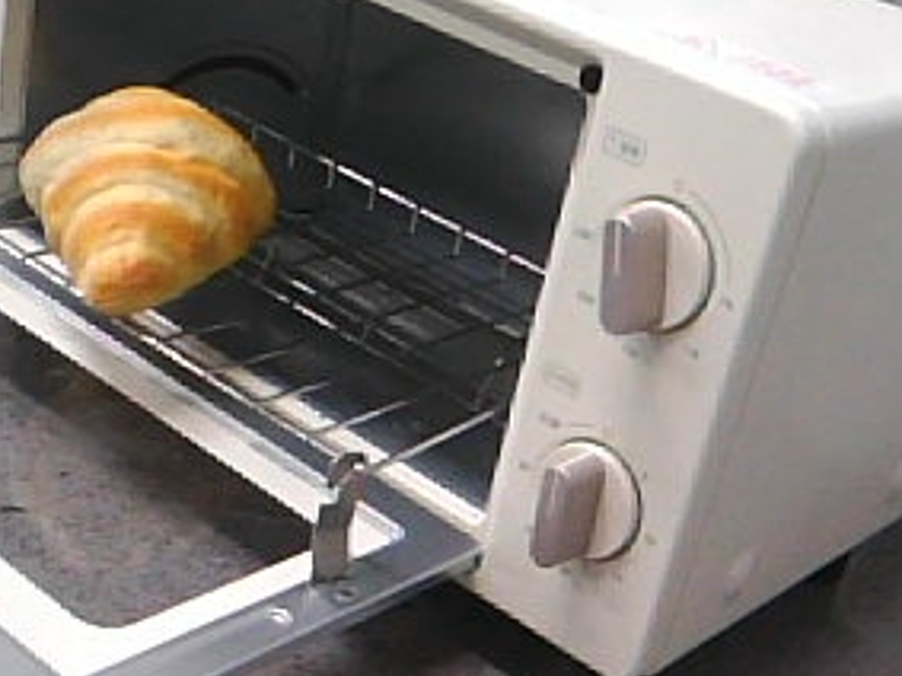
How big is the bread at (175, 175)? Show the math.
Actual span ≈ 7.5 cm
Endpoints: (53, 241), (244, 139)
Span in pixels = sqrt((244 - 53)^2 + (241 - 139)^2) = 217 px
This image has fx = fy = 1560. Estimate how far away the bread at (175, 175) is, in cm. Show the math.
Depth = focal length * actual span / span in pixels = 1560 * 7.5 / 217 = 53.9 cm
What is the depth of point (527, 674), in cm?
51.3
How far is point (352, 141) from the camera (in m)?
0.752
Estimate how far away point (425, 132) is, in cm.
73.3
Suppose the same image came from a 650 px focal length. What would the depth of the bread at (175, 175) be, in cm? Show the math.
Depth = focal length * actual span / span in pixels = 650 * 7.5 / 217 = 22.5 cm
